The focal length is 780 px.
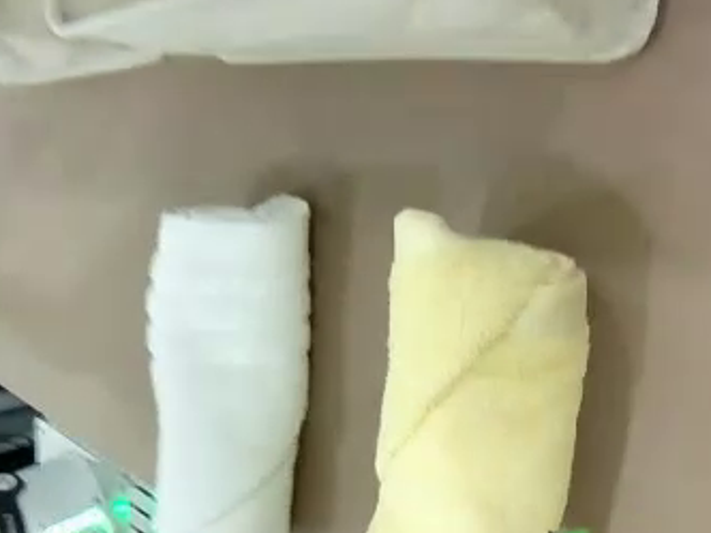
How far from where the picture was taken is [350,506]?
0.419 meters

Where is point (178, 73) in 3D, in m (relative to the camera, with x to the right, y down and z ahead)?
(-0.117, -0.130, 0.501)

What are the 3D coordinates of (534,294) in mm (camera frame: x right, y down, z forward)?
(64, 9, 272)

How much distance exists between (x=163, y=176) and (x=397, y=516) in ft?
1.009

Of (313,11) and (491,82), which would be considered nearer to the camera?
(313,11)

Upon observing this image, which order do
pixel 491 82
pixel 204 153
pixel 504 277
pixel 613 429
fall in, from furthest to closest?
pixel 204 153
pixel 491 82
pixel 613 429
pixel 504 277

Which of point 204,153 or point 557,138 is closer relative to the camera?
point 557,138

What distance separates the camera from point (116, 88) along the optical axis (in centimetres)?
55.4

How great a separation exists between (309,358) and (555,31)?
0.235 meters

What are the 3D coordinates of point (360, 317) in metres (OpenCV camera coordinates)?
(0.003, 0.027, 0.405)

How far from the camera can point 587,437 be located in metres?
0.319

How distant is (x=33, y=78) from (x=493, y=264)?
1.540ft

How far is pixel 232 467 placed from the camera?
392 mm

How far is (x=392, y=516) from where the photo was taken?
12.11 inches

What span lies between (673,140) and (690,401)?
0.339 feet

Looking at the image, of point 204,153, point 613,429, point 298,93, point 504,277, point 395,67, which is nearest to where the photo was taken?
point 504,277

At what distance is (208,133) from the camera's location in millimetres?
481

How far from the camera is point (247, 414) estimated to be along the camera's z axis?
1.284 feet

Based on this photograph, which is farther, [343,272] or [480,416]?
[343,272]

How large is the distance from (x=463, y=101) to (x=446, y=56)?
22 millimetres

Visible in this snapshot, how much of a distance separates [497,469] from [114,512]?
702mm

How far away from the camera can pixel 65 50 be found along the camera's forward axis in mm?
473

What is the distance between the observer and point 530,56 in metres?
0.321
